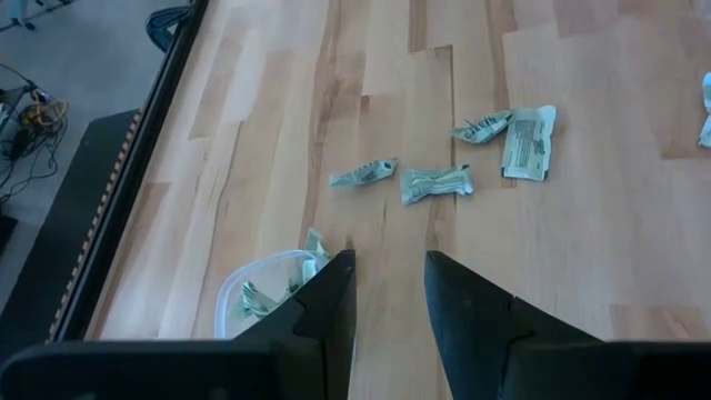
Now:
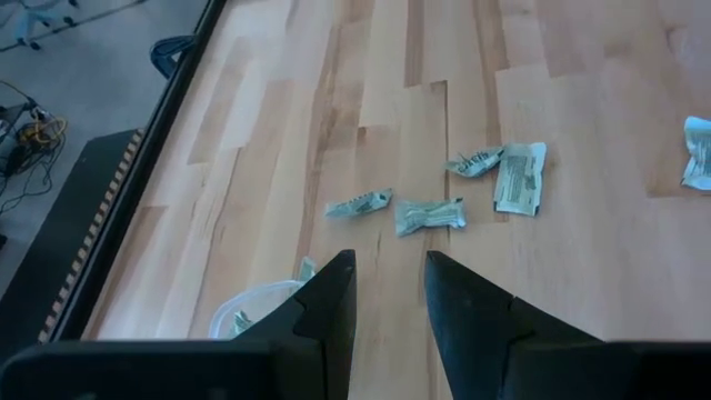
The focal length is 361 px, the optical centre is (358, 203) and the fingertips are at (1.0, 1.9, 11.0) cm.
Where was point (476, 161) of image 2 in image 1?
[483, 126]
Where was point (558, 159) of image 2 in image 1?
[568, 122]
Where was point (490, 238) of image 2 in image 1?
[497, 204]
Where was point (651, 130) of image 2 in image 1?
[666, 89]
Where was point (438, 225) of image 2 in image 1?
[445, 193]
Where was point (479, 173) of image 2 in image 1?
[486, 139]
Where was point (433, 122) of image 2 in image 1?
[438, 88]
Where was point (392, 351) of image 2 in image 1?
[400, 319]
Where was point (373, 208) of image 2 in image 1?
[378, 177]
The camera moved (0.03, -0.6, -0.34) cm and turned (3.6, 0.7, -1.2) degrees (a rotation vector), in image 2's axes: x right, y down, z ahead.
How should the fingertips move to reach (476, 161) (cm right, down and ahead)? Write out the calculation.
Match in image 1: (483, 126)
Lens distortion: small
Corrected for the turn = (483, 126) rotated by (-3.6, -0.7, 1.2) degrees = (478, 152)
Disparity in y = 152 - 161 = -9 px, too small to triangulate
Estimated depth ≈ 28.4 cm
Right of the camera = (x - centre x) × depth / focal length = (476 - 358) × 28.4 / 361 = 9.3 cm
Down from the camera = (y - centre y) × depth / focal length = (161 - 203) × 28.4 / 361 = -3.3 cm
From the fingertips = (right, down, depth) - fingertips = (9.3, -3.3, 28.4) - (1.0, 1.9, 11.0) = (8.3, -5.2, 17.4) cm
Would the fingertips close on that exact spot? no
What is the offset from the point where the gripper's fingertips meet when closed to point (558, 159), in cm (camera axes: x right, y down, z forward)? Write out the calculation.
Match in image 1: (568, 122)
Lens distortion: small
Corrected for the turn = (568, 122) rotated by (-3.6, -0.7, 1.2) degrees = (561, 150)
Disparity in y = 150 - 159 = -9 px, too small to triangulate
Estimated depth ≈ 27.2 cm
Right of the camera = (x - centre x) × depth / focal length = (558 - 358) × 27.2 / 361 = 15.1 cm
Down from the camera = (y - centre y) × depth / focal length = (159 - 203) × 27.2 / 361 = -3.3 cm
From the fingertips = (right, down, depth) - fingertips = (15.1, -3.3, 27.2) - (1.0, 1.9, 11.0) = (14.1, -5.2, 16.2) cm
Would the fingertips close on that exact spot? no
